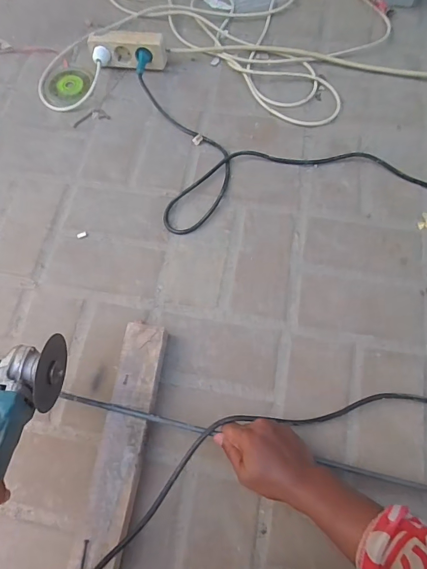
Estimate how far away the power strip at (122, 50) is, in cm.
78.4
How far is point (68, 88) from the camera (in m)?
0.79
